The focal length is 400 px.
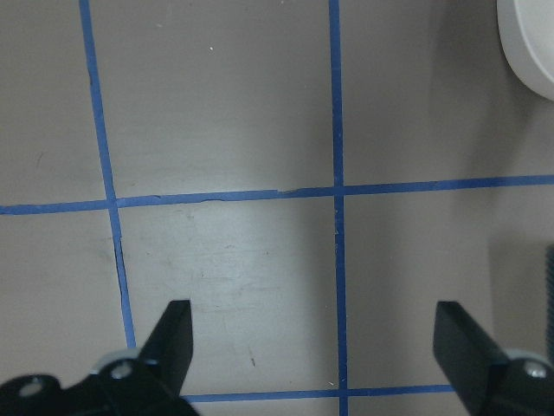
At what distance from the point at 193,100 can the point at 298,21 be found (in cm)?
12.9

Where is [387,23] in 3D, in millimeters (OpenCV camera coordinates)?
(104, -178, 390)

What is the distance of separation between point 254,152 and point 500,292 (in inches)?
11.81

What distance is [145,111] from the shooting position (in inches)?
15.94

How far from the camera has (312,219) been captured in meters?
0.419

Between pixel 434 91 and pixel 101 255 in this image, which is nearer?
pixel 434 91

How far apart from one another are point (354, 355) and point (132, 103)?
1.169ft

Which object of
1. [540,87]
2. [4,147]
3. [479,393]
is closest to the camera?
[479,393]

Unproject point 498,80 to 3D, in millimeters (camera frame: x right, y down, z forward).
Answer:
(216, -126, 396)

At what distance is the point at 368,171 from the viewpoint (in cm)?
41.1

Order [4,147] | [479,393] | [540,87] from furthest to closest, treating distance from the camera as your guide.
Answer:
[4,147]
[540,87]
[479,393]

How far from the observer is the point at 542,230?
41.5 centimetres

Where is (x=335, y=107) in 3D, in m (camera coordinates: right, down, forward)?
(0.055, -0.100, 0.402)

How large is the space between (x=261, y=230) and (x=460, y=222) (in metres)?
0.208

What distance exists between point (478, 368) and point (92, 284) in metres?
0.421

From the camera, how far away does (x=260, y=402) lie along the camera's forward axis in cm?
45.4

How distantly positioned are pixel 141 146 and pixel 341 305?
0.884ft

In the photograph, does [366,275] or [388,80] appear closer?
[388,80]

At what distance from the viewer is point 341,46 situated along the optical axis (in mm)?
393

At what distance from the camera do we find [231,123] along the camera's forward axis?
15.93 inches

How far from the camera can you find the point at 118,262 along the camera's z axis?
431mm

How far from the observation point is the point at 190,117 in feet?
1.328

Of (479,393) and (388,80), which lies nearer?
(479,393)
